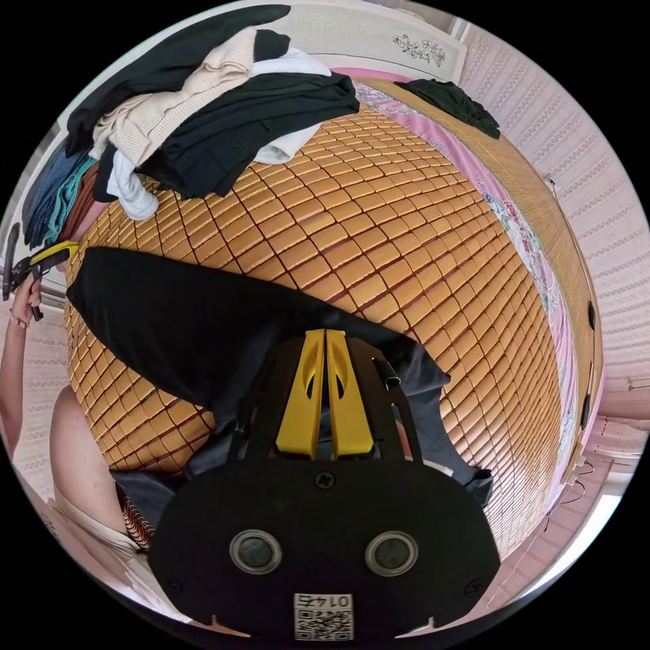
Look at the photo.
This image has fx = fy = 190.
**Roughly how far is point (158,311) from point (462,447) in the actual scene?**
Around 36.9 cm

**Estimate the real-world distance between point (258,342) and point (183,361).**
Around 7.8 cm

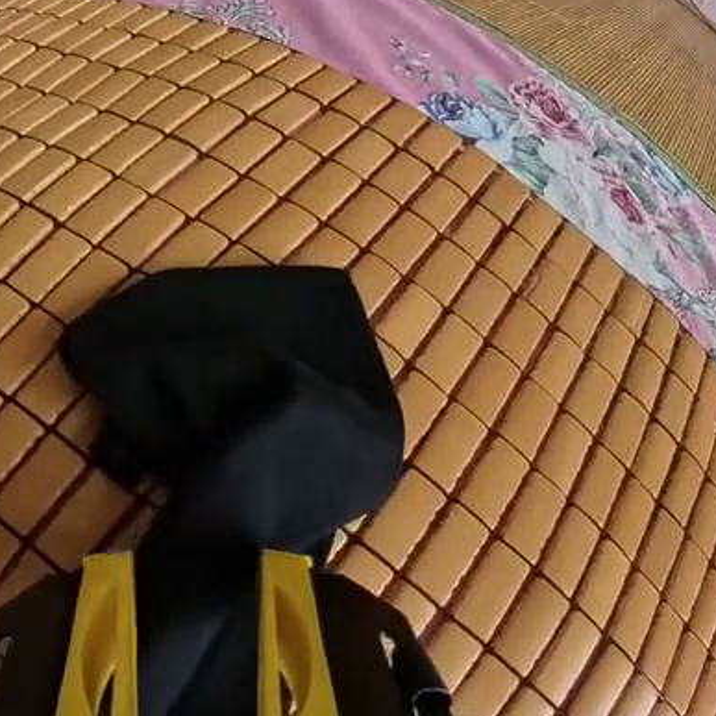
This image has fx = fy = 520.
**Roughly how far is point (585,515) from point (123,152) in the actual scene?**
Around 25.1 cm

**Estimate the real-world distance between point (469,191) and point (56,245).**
Around 19.2 cm

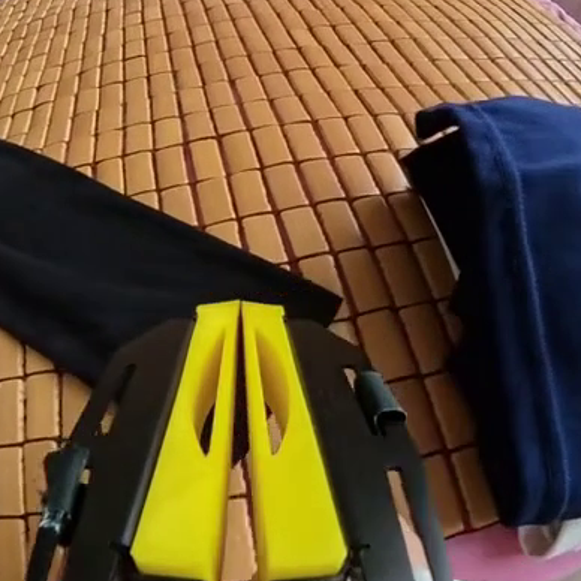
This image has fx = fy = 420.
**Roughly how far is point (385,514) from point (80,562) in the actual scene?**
Around 5.0 cm

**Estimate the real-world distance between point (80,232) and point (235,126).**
Around 13.4 cm

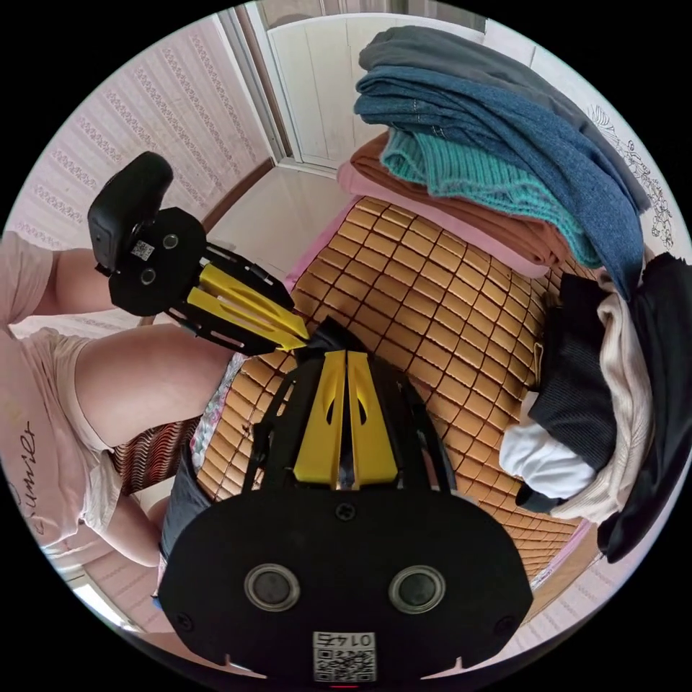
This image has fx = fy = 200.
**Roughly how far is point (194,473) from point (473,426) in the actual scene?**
Around 32.9 cm

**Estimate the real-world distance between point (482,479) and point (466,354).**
Around 13.9 cm

